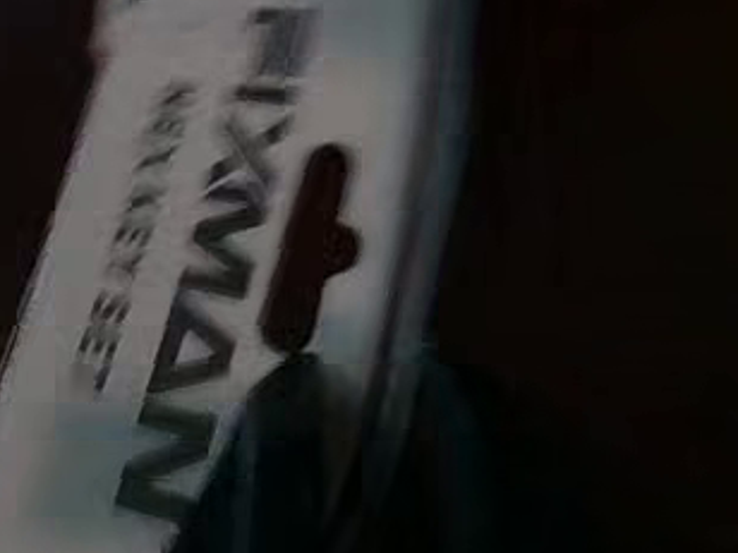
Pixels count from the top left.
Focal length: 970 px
Between the spot at x=149, y=149 and the packet located at x=238, y=271, what's the distance (mm)? Answer in a sentence. It may not be in the frame, in which case answer "n/a".
The real-world distance between the spot at x=149, y=149 and the packet located at x=238, y=271 is approximately 21 millimetres.
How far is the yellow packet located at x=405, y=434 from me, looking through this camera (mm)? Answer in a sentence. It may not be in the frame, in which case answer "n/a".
n/a
